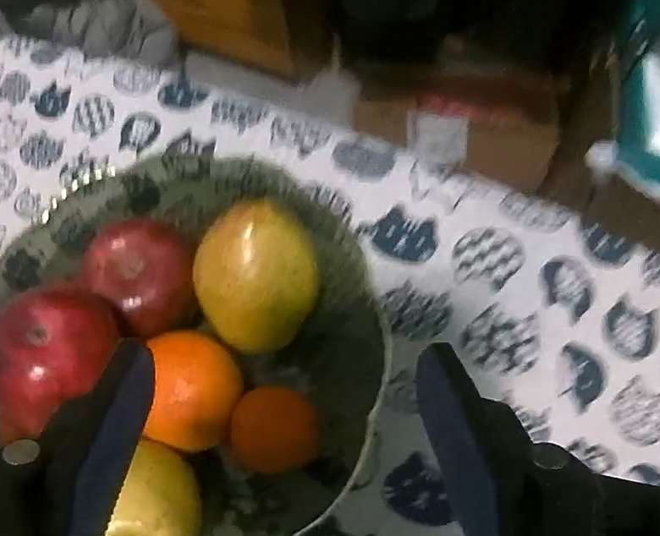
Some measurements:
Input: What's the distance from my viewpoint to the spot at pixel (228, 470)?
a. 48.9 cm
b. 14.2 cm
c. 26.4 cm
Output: c
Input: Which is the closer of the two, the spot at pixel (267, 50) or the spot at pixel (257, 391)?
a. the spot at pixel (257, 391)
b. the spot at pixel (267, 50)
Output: a
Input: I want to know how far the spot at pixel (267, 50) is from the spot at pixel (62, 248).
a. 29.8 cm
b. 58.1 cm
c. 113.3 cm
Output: b
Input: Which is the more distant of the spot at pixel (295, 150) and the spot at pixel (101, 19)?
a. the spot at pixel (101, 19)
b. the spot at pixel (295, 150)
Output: a
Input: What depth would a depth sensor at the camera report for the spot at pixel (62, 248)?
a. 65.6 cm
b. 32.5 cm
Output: b
